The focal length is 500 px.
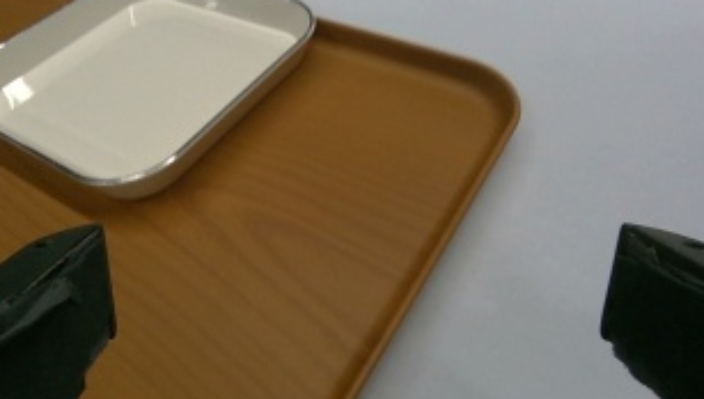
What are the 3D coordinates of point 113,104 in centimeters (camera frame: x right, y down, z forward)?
(-12.3, -4.9, 24.7)

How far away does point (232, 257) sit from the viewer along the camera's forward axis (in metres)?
0.186

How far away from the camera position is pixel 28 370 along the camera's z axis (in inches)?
2.38

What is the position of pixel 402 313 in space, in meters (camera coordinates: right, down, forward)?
(0.015, 0.036, 0.157)

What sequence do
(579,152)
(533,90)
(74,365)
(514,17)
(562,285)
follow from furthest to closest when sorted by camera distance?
(514,17) > (533,90) > (579,152) > (562,285) > (74,365)

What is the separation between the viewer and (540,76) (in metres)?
0.250

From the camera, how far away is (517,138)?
224 mm

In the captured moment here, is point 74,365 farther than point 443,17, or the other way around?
point 443,17

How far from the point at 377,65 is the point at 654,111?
12.7cm

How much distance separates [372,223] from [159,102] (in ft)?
0.434

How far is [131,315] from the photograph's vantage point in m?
0.171

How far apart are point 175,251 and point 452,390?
0.369 feet

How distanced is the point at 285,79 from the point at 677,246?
20.3 cm

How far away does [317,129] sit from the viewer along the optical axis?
0.749ft

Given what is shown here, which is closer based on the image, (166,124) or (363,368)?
(363,368)

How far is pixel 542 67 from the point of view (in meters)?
0.255

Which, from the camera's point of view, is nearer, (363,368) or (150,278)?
(363,368)

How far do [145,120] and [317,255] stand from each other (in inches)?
4.70

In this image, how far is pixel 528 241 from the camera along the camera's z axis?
18.8 cm

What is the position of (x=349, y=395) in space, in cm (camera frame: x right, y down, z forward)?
(-0.1, 5.6, 14.2)

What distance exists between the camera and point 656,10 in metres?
0.283

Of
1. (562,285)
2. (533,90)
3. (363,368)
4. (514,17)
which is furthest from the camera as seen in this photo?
(514,17)

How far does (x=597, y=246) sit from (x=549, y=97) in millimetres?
84
